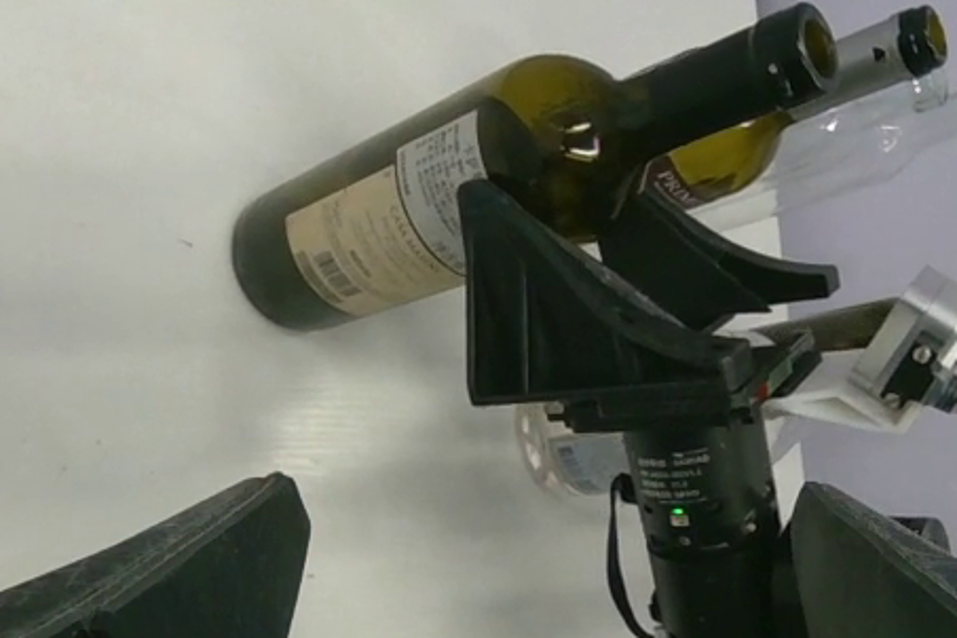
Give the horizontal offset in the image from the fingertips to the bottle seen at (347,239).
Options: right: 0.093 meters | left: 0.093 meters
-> left: 0.093 meters
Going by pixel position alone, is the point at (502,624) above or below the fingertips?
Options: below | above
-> below
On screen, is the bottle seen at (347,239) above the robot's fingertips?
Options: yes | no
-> yes
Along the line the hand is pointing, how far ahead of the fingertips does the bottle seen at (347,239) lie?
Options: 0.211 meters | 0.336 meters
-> 0.211 meters
